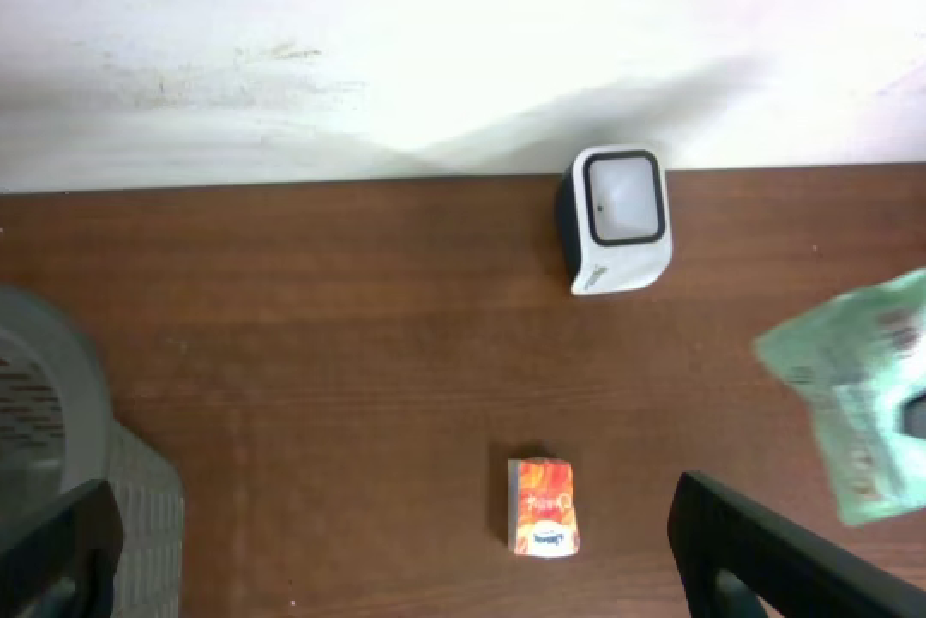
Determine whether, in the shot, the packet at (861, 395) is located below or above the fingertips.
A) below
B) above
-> B
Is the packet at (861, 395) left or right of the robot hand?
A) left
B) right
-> B
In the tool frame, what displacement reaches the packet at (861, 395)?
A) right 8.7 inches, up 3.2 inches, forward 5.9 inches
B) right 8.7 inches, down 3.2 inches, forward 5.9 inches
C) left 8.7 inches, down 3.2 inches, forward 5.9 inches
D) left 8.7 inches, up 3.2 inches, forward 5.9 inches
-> B
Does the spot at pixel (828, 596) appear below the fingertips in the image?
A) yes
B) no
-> A
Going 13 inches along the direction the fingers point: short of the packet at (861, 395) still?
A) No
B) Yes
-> A
